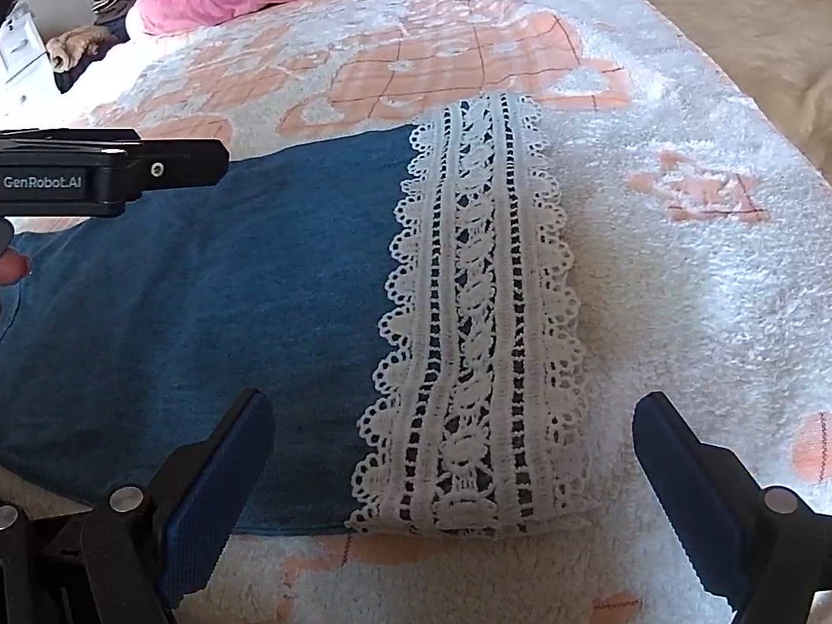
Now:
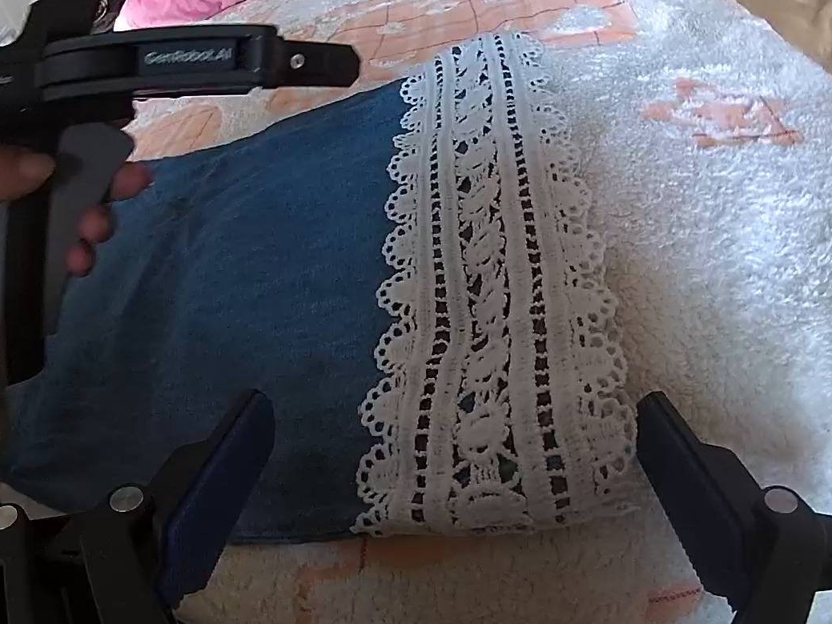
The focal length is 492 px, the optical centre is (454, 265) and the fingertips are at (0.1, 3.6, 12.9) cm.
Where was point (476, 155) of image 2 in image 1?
[475, 210]
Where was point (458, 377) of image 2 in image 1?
[446, 403]
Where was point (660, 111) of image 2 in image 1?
[642, 182]
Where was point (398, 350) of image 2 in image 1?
[394, 375]
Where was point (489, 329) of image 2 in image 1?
[475, 365]
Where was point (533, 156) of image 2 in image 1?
[526, 218]
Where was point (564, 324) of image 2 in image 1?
[539, 367]
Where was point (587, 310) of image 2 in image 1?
[559, 356]
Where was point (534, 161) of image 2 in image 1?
[526, 222]
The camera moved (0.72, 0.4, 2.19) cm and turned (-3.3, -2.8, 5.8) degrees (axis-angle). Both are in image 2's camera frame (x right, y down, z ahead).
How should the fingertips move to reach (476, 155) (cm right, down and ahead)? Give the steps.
Match in image 1: (475, 210)
Lens distortion: small
Without the rotation = (475, 210) rotated by (3.3, 2.8, -5.8) degrees = (492, 178)
Shift in y = 178 - 155 = 23 px
Pixels from centre = 178 - 265 = -87 px
Depth = (focal length · move down - pixels from centre · move ahead) / shift = (492 · 0.4 - (-87) · 2.19) / 23 = (196.8 - (-190.53)) / 23 = 387.33 / 23 = 16.8 cm
Right of the camera = (x - centre x) · depth / focal length = (476 - 454) · 16.8 / 492 = 0.8 cm
Down from the camera = (y - centre y) · depth / focal length = (155 - 265) · 16.8 / 492 = -3.8 cm
Offset = (right, down, depth) - fingertips = (0.8, -3.8, 16.8) - (0.1, 3.6, 12.9) = (0.7, -7.4, 3.9) cm
Between the fingers? no
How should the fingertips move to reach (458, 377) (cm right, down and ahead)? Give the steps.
Match in image 1: (446, 403)
Lens distortion: small
Without the rotation = (446, 403) rotated by (3.3, 2.8, -5.8) degrees = (482, 372)
Shift in x = 482 - 458 = 24 px
Pixels from centre = 482 - 454 = 28 px
Depth = (focal length · move right - pixels from centre · move ahead) / shift = (492 · 0.72 - 28 · 2.19) / 24 = (354.24 - 61.32) / 24 = 292.92 / 24 = 12.2 cm
Right of the camera = (x - centre x) · depth / focal length = (458 - 454) · 12.2 / 492 = 0.1 cm
Down from the camera = (y - centre y) · depth / focal length = (377 - 265) · 12.2 / 492 = 2.8 cm
Offset = (right, down, depth) - fingertips = (0.1, 2.8, 12.2) - (0.1, 3.6, 12.9) = (0.0, -0.8, -0.7) cm
Between the fingers? yes
